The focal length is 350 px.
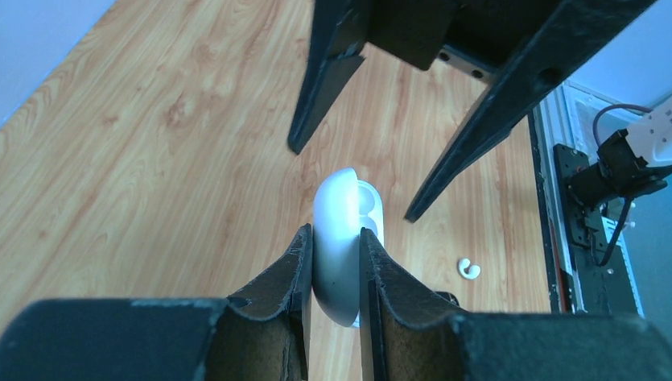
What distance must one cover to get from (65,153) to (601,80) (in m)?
0.965

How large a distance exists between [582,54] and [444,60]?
7.7cm

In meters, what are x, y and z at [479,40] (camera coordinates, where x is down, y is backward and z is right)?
(-0.072, -0.166, 0.069)

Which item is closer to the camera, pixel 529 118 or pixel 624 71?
pixel 529 118

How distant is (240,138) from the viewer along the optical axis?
1.504ft

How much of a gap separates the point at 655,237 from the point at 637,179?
0.687 ft

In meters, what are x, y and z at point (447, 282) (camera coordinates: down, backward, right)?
(0.118, -0.444, 0.144)

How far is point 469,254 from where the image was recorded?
1.551 ft

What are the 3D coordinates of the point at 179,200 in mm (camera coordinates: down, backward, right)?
(11, -398, -179)

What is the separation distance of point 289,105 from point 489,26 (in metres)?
0.389

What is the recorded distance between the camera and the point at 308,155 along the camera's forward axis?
47.5 cm

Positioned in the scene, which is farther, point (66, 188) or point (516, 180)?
point (516, 180)

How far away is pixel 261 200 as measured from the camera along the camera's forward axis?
426 mm

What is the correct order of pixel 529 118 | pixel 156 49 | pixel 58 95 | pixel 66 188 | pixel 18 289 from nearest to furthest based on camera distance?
pixel 18 289 → pixel 66 188 → pixel 58 95 → pixel 156 49 → pixel 529 118

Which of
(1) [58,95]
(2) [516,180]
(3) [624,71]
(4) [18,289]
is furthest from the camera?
(3) [624,71]

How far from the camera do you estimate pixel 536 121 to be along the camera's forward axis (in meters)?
0.660

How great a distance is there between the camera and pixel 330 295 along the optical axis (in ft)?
0.421

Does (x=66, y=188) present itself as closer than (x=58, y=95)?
Yes

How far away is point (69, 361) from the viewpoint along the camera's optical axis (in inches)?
1.23

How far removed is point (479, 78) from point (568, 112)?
65.8 centimetres

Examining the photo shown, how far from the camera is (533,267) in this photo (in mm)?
493

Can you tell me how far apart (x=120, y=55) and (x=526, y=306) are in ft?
2.096

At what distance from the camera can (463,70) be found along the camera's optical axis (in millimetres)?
182
